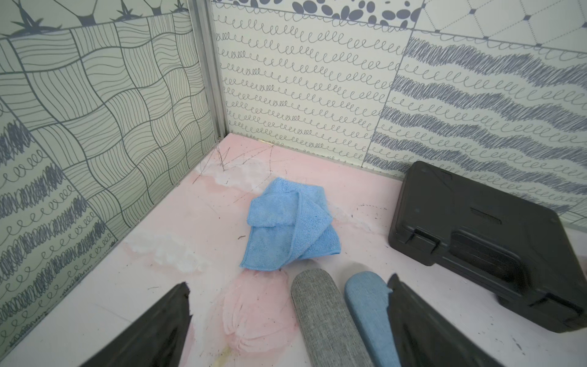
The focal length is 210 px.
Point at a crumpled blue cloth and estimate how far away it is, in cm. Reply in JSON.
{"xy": [289, 222], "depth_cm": 34.4}
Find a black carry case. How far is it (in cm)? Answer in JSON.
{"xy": [476, 237], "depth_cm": 30.6}
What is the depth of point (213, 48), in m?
0.464
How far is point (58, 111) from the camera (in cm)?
25.8
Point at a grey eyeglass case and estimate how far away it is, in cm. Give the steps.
Pixel: (324, 317)
Edge pixels: (302, 335), (349, 314)
Apparent span = √((349 − 302)² + (335 − 314)²) = 51 px
True span ≈ 6.2 cm
Distance from the camera = focal length × true span / apparent span = 210 × 6.2 / 51 = 25.5 cm
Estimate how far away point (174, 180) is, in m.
0.484
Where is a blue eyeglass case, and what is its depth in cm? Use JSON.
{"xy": [366, 305], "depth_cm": 26.1}
